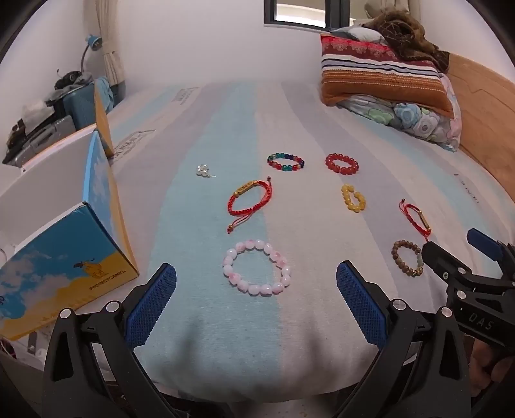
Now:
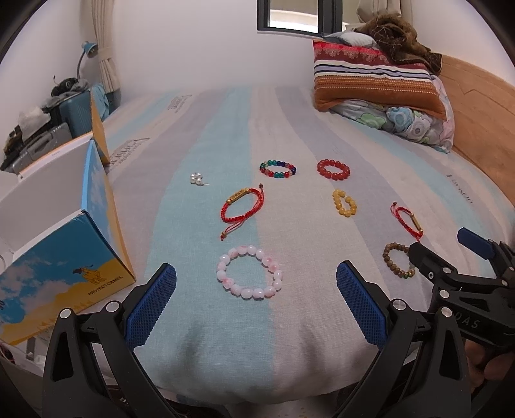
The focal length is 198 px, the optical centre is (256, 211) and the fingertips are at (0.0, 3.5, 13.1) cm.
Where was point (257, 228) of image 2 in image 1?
[265, 222]
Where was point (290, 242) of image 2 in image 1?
[299, 237]
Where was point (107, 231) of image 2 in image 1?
[110, 223]
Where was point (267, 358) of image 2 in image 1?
[273, 357]
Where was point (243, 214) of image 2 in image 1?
[251, 207]
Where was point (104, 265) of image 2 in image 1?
[106, 258]
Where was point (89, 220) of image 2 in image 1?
[90, 212]
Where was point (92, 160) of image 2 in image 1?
[96, 151]
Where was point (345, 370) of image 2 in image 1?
[351, 369]
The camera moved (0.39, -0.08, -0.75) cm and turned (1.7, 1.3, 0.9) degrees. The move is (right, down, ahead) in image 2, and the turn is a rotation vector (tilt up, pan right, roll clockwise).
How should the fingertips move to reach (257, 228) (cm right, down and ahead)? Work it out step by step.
Same point in image 1: (265, 222)
Lens distortion: small
Without the rotation = (265, 222) rotated by (-1.7, -1.3, -0.9) degrees = (261, 228)
Disparity in x = 261 − 257 = 4 px, too small to triangulate
Estimated depth ≈ 26.2 cm
Right of the camera = (x − centre x) × depth ÷ focal length = (257 − 256) × 26.2 ÷ 198 = 0.1 cm
Down from the camera = (y − centre y) × depth ÷ focal length = (228 − 211) × 26.2 ÷ 198 = 2.2 cm
Offset = (right, down, depth) − fingertips = (0.1, 2.2, 26.2) − (0.0, 3.5, 13.1) = (0.1, -1.3, 13.1) cm
Between the fingers? no
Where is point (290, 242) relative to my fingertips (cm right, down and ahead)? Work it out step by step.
Same point in image 1: (299, 237)
Lens distortion: small
Without the rotation = (299, 237) rotated by (-1.7, -1.3, -0.9) degrees = (295, 242)
Disparity in x = 295 − 290 = 5 px, too small to triangulate
Estimated depth ≈ 24.6 cm
Right of the camera = (x − centre x) × depth ÷ focal length = (290 − 256) × 24.6 ÷ 198 = 4.2 cm
Down from the camera = (y − centre y) × depth ÷ focal length = (242 − 211) × 24.6 ÷ 198 = 3.9 cm
Offset = (right, down, depth) − fingertips = (4.2, 3.9, 24.6) − (0.0, 3.5, 13.1) = (4.2, 0.4, 11.5) cm
Between the fingers? no
